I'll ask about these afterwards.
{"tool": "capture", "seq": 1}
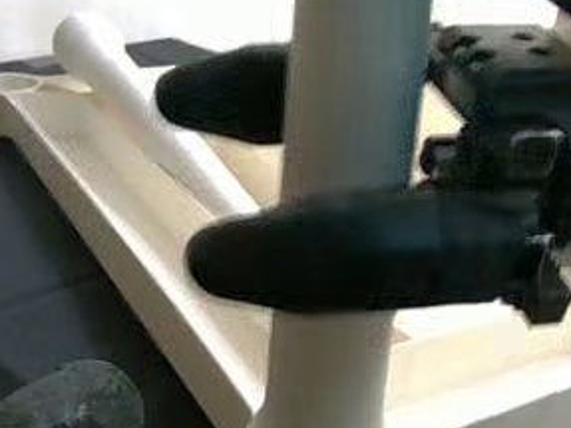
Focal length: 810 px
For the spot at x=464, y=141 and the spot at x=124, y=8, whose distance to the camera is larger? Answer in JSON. {"value": "spot at x=124, y=8"}
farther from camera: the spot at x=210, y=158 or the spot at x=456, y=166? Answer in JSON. {"value": "spot at x=210, y=158"}
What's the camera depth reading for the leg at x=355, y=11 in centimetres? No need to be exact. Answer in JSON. {"value_cm": 18}
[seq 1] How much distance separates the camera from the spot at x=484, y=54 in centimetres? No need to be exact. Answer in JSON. {"value_cm": 21}
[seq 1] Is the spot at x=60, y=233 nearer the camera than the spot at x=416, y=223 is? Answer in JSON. {"value": false}
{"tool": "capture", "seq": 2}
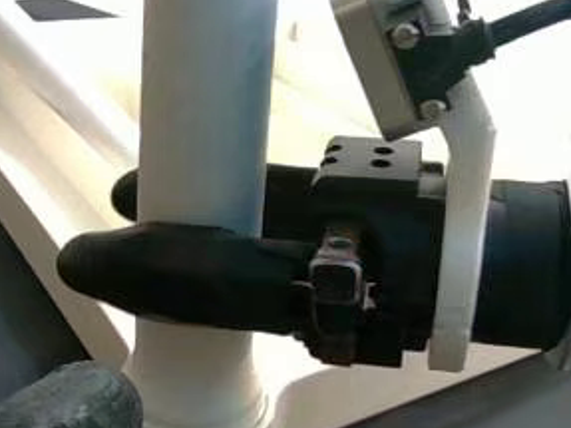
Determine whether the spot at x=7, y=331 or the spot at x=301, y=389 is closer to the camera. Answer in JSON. {"value": "spot at x=301, y=389"}
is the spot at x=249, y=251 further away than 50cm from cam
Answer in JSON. {"value": false}
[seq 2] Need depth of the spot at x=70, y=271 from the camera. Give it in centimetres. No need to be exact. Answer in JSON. {"value_cm": 21}
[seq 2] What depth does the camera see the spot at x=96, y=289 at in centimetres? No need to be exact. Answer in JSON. {"value_cm": 21}
